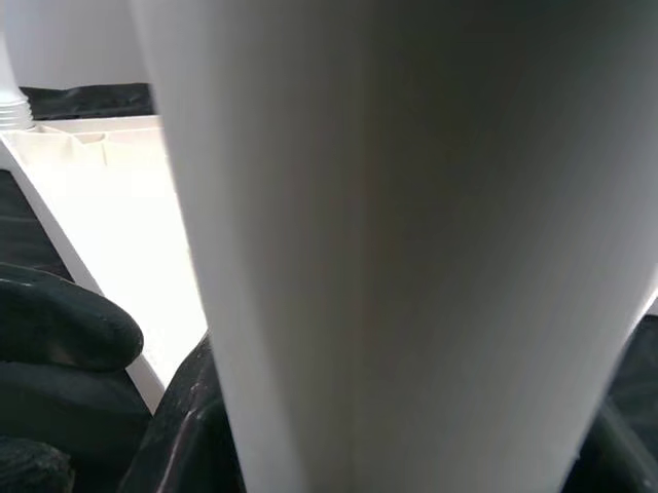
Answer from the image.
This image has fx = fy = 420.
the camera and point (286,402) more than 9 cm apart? No
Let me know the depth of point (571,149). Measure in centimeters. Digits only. 4.7
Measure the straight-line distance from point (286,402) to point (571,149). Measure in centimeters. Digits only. 5.1
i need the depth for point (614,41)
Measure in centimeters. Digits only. 4.4
